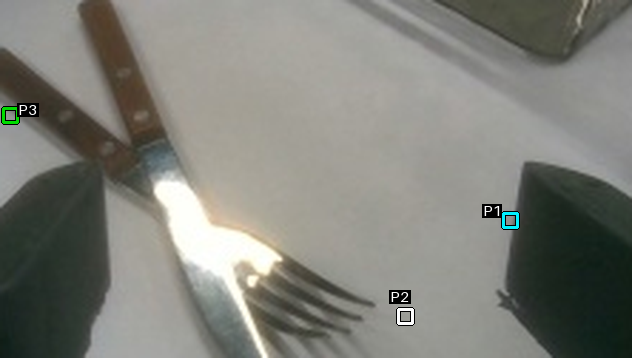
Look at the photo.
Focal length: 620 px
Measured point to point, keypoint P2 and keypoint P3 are 17.8 cm apart.
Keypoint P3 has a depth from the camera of 24.7 cm.
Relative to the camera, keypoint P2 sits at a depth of 19.3 cm.
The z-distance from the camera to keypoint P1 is 21.3 cm.
